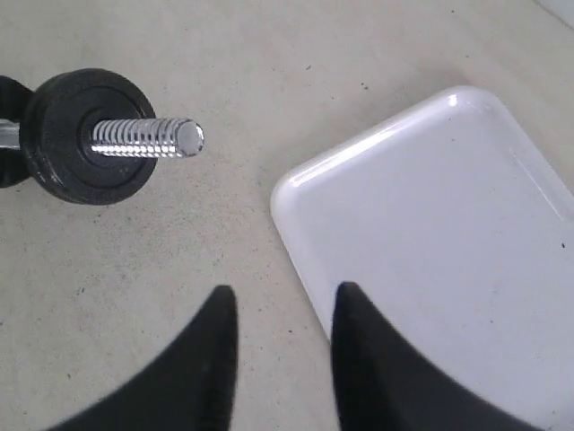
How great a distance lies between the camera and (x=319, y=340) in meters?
0.087

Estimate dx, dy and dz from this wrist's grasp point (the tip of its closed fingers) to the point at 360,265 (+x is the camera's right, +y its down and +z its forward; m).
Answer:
(0.058, 0.021, 0.219)

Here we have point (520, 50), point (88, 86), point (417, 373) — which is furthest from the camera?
point (520, 50)

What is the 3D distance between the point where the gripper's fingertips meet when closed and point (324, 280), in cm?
22.4

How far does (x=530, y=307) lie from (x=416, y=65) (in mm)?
210

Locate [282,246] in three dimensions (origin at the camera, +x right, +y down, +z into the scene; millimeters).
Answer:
(-3, 40, 355)

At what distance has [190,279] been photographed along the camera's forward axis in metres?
0.362

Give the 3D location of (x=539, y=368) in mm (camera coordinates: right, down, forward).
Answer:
(169, 114, 297)

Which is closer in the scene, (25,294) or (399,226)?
(399,226)

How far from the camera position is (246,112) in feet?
1.307

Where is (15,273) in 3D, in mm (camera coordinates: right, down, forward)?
(-239, 68, 395)

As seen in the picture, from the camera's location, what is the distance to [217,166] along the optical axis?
388 mm

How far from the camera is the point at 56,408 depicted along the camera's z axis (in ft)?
1.155

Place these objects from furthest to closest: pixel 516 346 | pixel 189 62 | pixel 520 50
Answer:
pixel 189 62
pixel 520 50
pixel 516 346

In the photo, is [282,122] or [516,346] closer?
[516,346]

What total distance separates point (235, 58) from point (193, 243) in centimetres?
17.8

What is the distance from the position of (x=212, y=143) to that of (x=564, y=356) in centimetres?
31.1

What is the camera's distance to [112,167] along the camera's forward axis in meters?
0.267

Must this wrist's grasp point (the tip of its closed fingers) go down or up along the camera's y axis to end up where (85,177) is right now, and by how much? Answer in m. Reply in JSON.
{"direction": "up", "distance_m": 0.043}

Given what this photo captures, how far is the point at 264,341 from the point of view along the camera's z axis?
0.086 m

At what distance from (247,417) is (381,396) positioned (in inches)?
0.84

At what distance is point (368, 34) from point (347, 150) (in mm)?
116

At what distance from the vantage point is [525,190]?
33.2 centimetres

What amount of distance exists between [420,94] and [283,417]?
0.271 m

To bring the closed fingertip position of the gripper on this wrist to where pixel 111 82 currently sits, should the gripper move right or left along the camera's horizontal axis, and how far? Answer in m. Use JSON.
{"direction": "left", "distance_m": 0.103}

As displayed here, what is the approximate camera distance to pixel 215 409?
6.4 centimetres
